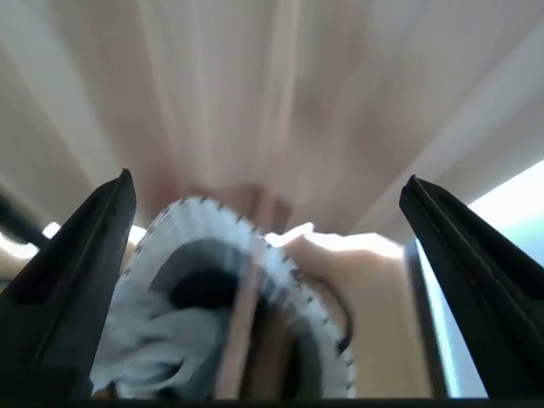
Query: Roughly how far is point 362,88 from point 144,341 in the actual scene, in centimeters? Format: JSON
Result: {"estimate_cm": 48.5}
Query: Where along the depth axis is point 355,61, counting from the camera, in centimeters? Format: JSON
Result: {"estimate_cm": 49.4}
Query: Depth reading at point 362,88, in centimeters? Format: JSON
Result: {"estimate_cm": 54.6}
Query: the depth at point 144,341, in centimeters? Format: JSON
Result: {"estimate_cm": 52.0}
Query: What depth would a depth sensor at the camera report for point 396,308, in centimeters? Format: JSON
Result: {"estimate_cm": 108.0}
